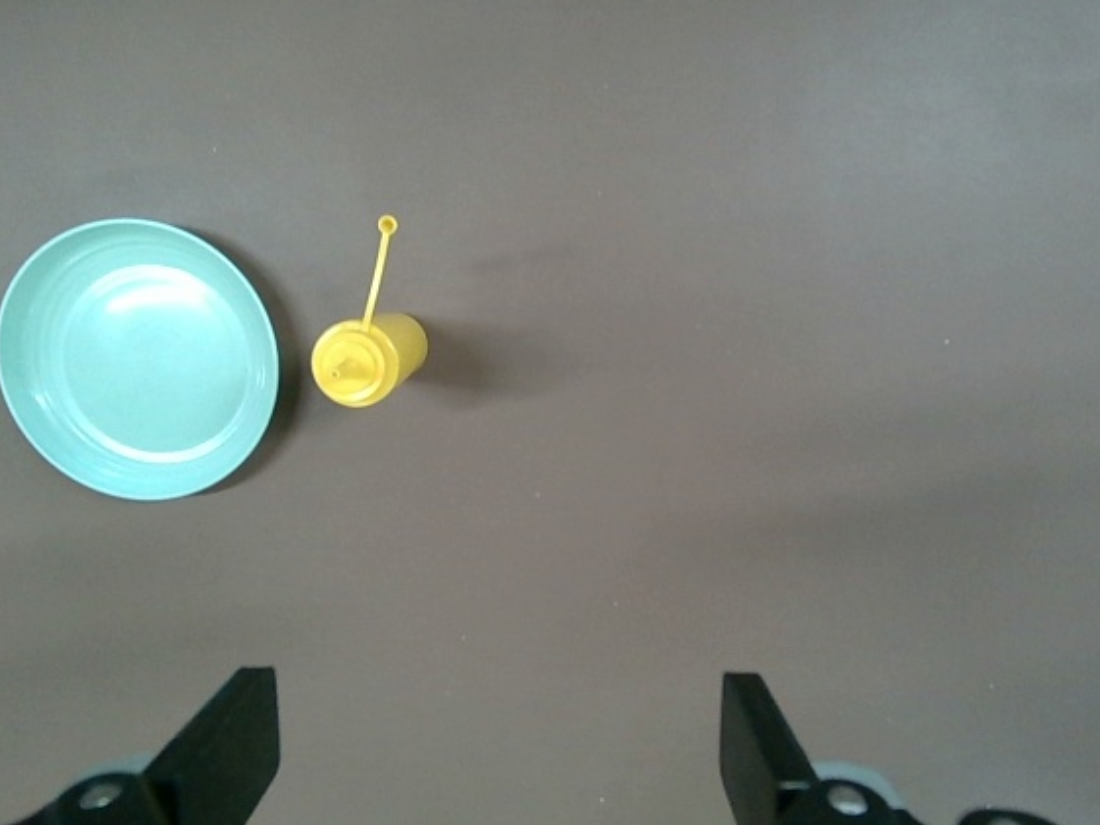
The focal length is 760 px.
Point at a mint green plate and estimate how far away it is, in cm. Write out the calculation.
Position in the image: (134, 341)
Opposite edges: (136, 220), (136, 498)
Apparent span = 498 − 220 = 278 px
True span ≈ 19.8 cm
Distance = focal length × true span ÷ apparent span = 760 × 19.8 ÷ 278 = 54.1 cm
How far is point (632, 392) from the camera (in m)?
0.563
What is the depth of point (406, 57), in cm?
52.3
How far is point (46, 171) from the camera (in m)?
0.533
